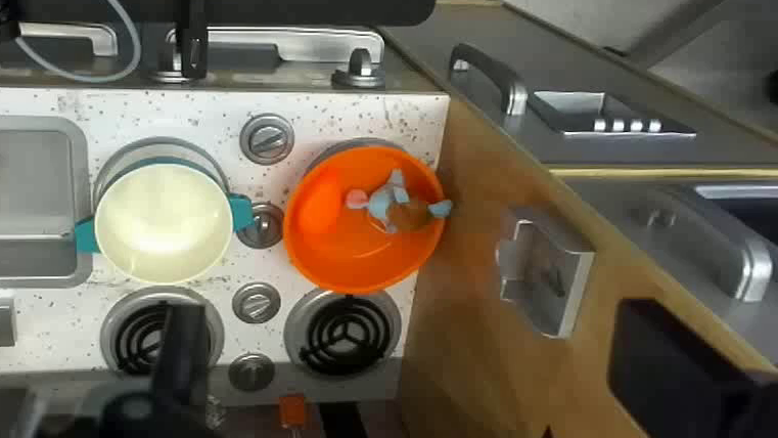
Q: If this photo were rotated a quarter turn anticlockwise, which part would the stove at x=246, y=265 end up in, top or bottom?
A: bottom
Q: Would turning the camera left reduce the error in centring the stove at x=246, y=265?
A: yes
